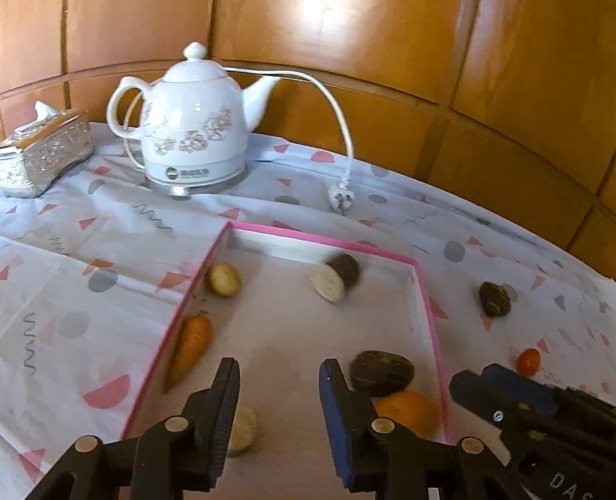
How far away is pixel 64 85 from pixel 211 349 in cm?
70.0

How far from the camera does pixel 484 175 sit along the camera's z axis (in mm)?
453

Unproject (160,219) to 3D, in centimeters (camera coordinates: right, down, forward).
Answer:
(-15.8, -3.6, 30.3)

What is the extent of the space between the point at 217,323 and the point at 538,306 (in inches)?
16.42

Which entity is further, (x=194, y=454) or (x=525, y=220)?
(x=525, y=220)

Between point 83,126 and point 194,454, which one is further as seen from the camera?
point 83,126

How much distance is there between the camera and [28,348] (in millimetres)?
157

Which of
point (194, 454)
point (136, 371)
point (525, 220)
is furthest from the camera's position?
point (525, 220)

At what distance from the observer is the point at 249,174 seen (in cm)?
43.1

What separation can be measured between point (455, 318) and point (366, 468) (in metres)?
0.258

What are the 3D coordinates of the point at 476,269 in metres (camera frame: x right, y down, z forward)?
(0.221, 0.019, 0.355)

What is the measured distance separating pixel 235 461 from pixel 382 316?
0.168 meters

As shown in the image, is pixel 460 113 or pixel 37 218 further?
pixel 460 113

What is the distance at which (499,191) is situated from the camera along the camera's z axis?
45.9 cm

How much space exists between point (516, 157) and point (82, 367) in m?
0.633

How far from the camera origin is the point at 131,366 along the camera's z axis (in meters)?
0.176

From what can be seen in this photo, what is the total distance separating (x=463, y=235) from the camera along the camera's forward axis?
1.373 feet

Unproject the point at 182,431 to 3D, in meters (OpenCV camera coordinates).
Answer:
(-0.032, 0.047, 0.065)

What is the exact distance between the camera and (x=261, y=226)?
281mm

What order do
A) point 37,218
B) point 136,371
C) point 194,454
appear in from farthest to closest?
point 37,218 > point 136,371 > point 194,454

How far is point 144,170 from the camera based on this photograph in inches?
15.81

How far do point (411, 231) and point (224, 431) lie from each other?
1.098 feet

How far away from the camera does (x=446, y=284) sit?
0.314 meters
